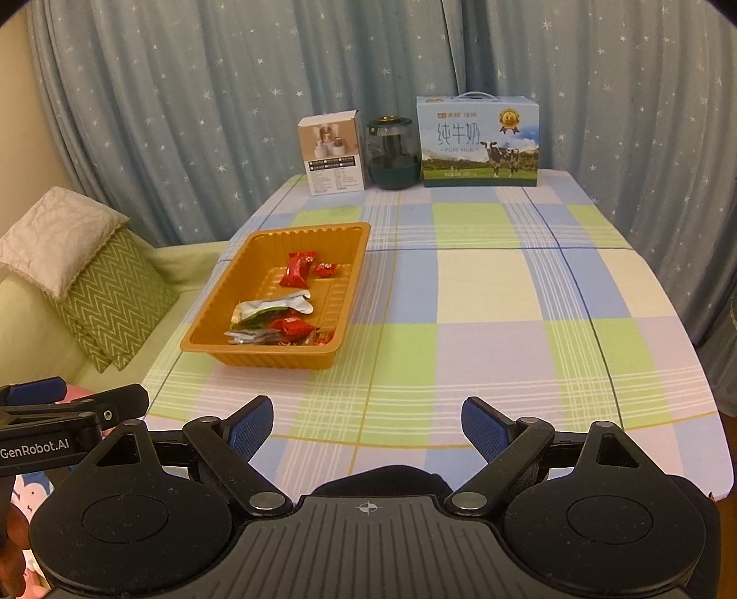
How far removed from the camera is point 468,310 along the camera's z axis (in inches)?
18.06

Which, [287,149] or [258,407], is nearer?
[258,407]

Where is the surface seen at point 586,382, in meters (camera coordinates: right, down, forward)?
(0.257, 0.074, 0.342)

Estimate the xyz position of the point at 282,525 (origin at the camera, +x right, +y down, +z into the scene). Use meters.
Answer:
(-0.014, 0.035, 0.050)

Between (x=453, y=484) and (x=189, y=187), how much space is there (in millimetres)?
1278

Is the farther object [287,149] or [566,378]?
[287,149]

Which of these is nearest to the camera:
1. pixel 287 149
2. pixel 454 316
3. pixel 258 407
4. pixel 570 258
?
pixel 258 407

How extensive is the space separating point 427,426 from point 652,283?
0.456m

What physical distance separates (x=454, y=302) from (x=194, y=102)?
99.8 cm

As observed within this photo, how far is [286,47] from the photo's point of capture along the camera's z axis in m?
0.715

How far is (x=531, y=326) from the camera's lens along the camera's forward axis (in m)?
0.418

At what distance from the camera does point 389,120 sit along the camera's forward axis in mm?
681

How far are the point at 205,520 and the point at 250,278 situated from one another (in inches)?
20.79

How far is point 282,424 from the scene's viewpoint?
0.370 meters

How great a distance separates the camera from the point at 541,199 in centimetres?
66.0

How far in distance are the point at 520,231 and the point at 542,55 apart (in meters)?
0.563

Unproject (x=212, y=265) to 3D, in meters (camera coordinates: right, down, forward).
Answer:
(-0.543, -0.187, 1.118)

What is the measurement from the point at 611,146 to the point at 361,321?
0.925m

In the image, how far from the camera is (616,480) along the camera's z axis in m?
0.053

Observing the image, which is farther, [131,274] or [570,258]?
[131,274]

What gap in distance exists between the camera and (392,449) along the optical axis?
33.2 cm

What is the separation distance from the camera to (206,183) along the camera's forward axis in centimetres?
109.1

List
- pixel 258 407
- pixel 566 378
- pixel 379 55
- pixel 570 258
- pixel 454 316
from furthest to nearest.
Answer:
pixel 379 55, pixel 570 258, pixel 454 316, pixel 566 378, pixel 258 407
